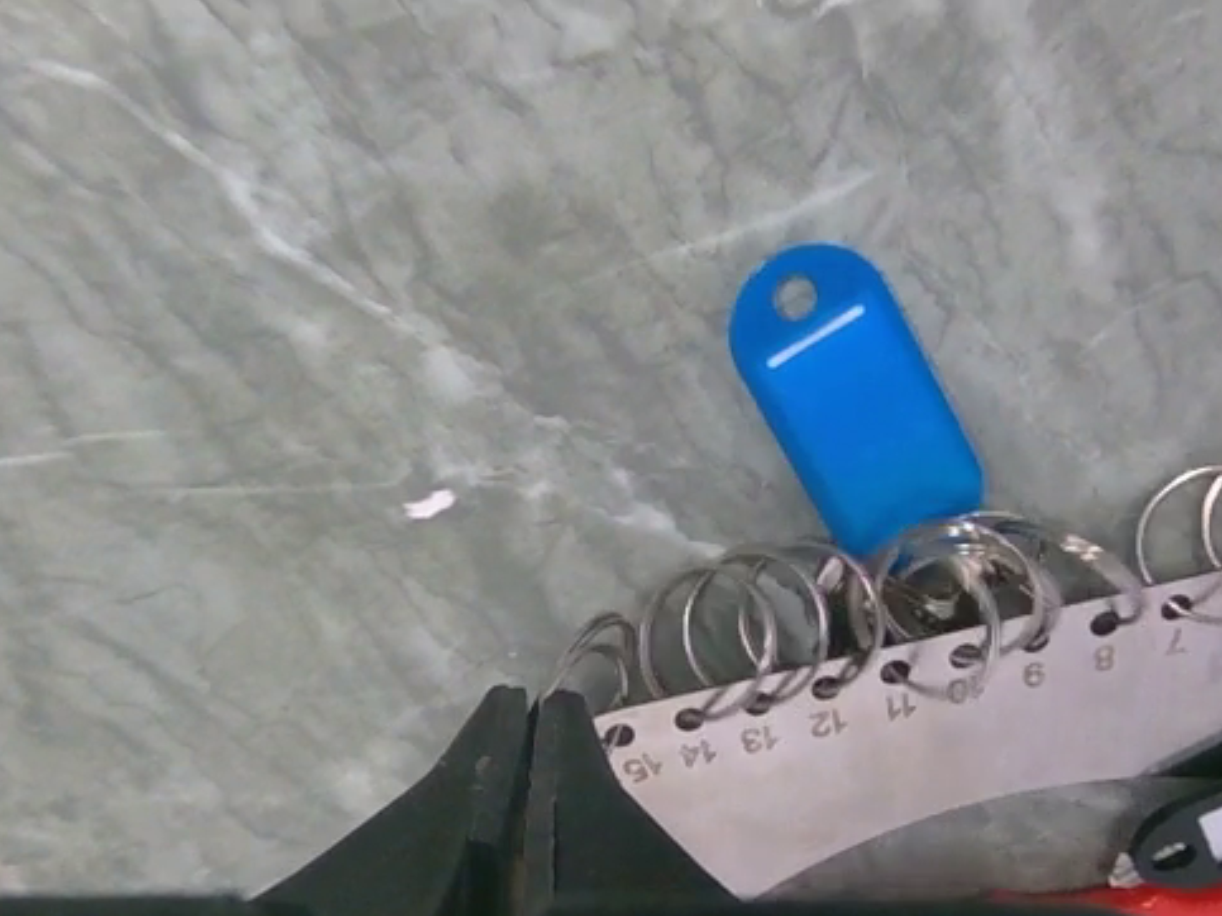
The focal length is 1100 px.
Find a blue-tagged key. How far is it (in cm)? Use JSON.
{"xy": [833, 368], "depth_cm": 14.6}
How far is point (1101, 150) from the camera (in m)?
0.138
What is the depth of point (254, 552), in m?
0.166
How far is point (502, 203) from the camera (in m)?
0.143
